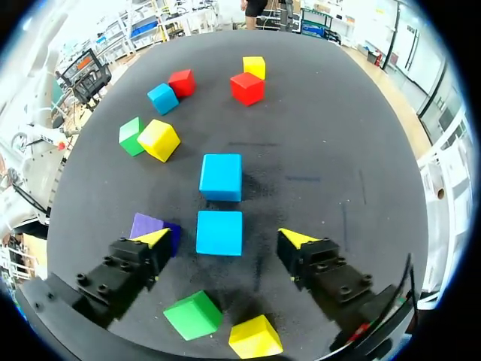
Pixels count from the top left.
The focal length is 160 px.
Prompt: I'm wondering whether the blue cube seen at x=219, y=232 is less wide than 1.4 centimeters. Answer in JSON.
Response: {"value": false}

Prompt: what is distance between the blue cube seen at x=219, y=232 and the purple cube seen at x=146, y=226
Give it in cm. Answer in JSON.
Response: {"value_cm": 5.6}

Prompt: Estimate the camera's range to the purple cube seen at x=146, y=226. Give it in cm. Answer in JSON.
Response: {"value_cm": 10.4}

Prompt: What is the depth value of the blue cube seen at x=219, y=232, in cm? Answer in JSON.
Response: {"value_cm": 9.9}

